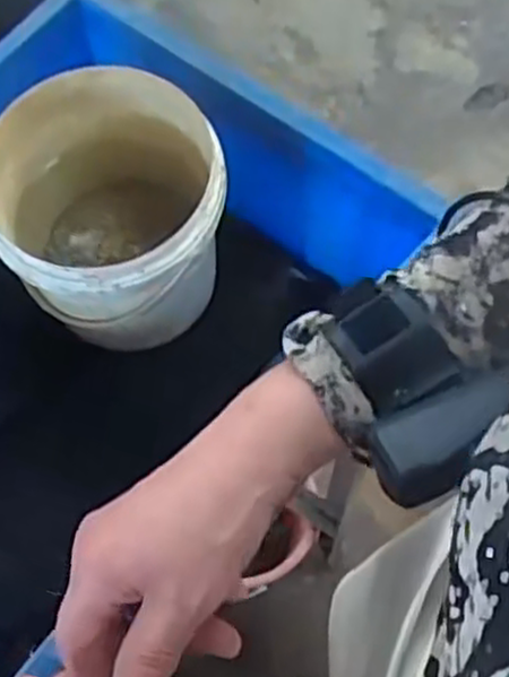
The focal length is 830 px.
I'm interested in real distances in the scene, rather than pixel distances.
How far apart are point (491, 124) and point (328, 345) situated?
137.2 cm

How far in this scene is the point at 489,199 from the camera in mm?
347

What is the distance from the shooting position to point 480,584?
7.86 inches

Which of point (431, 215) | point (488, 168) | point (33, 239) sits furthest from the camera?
point (488, 168)

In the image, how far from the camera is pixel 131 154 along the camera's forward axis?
2.091 feet

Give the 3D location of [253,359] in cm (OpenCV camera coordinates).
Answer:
(-0.1, 1.8, 66.5)

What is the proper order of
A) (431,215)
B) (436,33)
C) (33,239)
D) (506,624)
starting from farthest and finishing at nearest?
(436,33)
(33,239)
(431,215)
(506,624)

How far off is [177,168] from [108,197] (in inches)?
2.27

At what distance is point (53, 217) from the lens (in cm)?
63.8

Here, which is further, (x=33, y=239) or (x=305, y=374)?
(x=33, y=239)

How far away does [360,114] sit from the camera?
1690 mm

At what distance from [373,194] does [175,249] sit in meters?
0.14

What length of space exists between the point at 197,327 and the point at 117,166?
0.447ft

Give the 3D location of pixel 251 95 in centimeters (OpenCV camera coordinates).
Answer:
(-0.3, -16.9, 60.5)

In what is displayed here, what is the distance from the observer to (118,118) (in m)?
0.61

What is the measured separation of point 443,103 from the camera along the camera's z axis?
170.4 cm

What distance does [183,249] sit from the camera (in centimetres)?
53.4

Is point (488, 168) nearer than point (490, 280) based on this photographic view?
No

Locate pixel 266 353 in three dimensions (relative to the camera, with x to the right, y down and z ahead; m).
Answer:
(0.009, 0.013, 0.666)

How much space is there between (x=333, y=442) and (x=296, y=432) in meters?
0.02

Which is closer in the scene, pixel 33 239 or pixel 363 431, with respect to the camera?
pixel 363 431

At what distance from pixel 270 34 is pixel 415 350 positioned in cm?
148.1

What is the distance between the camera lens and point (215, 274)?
64.7 cm
